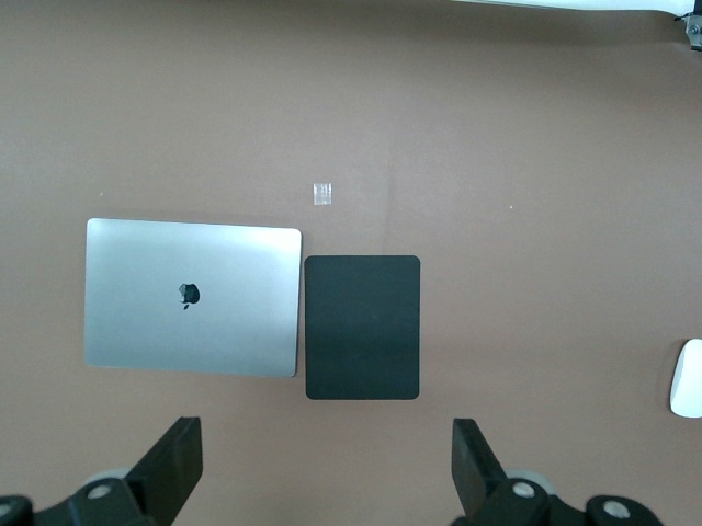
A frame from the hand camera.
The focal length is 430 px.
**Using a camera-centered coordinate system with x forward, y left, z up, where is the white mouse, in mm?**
(599, -471, -177)

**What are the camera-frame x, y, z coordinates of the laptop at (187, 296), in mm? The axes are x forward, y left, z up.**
(591, 233, -40)

